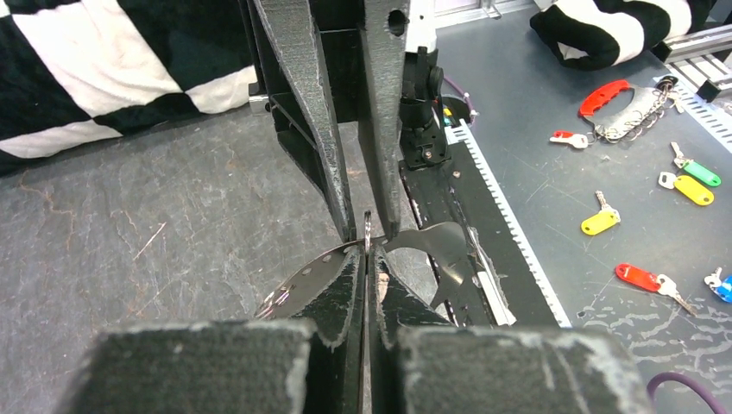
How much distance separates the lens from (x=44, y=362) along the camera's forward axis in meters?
0.467

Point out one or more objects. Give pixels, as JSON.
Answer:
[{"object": "small silver split ring", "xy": [367, 226]}]

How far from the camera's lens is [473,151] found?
0.585 m

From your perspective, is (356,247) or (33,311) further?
(33,311)

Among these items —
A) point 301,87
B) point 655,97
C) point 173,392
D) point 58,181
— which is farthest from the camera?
point 58,181

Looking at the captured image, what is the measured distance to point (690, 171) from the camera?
20.31 inches

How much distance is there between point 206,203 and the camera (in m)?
0.583

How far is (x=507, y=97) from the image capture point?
2.107 ft

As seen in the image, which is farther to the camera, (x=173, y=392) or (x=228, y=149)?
(x=228, y=149)

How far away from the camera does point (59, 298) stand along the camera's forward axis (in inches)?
20.29

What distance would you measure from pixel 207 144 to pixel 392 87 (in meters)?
0.596

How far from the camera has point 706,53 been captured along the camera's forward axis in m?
0.650

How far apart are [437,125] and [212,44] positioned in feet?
1.228

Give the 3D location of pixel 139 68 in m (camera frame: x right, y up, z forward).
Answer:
(-0.352, 0.211, 0.560)

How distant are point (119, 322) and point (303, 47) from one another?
51.1 centimetres

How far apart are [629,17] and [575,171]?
0.300 m

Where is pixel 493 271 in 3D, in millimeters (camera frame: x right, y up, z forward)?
(153, -80, 471)

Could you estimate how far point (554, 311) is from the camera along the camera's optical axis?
43.8 centimetres
